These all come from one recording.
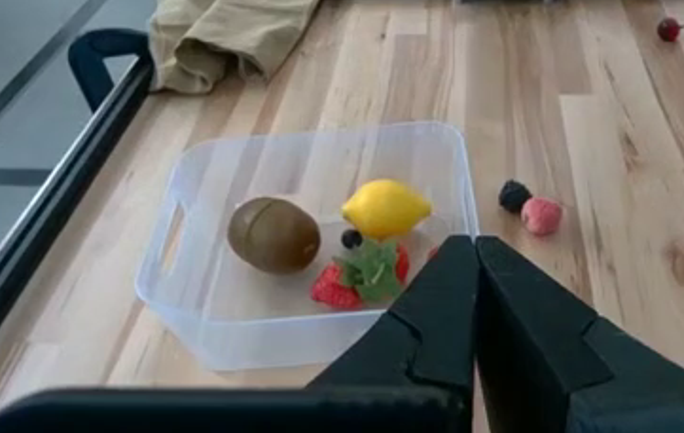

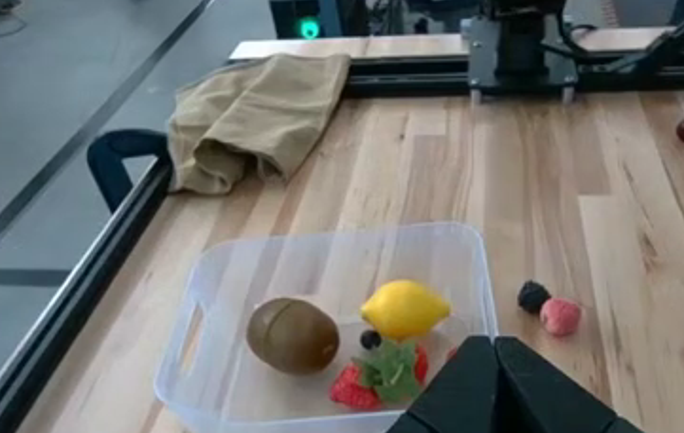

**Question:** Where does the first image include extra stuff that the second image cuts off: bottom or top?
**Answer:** bottom

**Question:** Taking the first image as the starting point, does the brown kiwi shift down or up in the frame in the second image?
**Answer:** down

